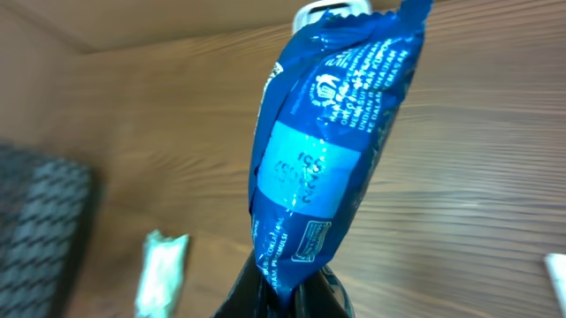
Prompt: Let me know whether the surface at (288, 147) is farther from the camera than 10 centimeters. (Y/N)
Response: N

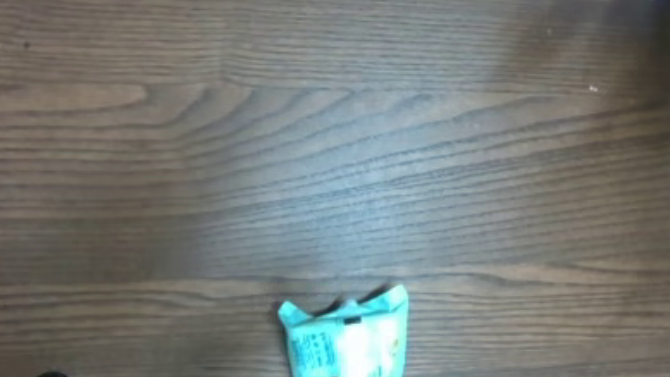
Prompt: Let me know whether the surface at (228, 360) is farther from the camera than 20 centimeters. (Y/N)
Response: Y

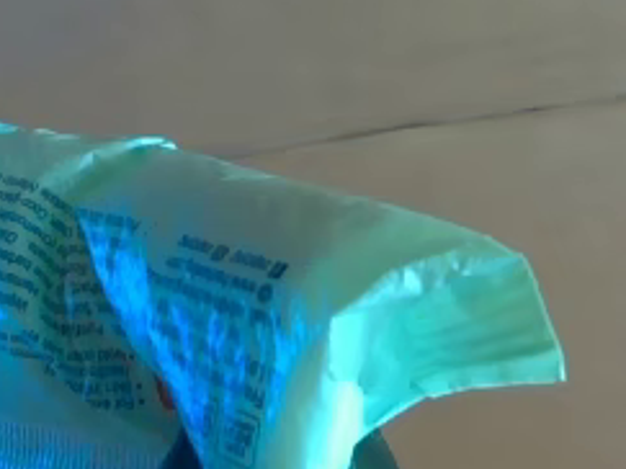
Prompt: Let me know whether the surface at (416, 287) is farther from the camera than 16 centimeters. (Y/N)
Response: N

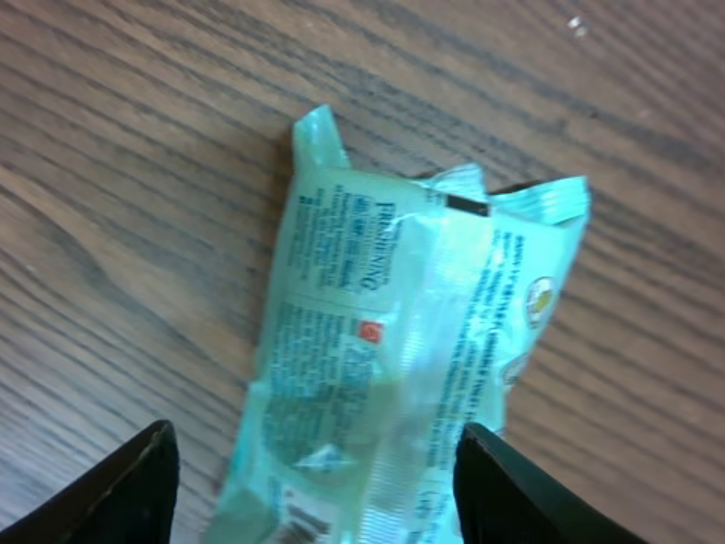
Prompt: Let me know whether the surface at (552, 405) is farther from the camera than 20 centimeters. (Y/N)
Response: N

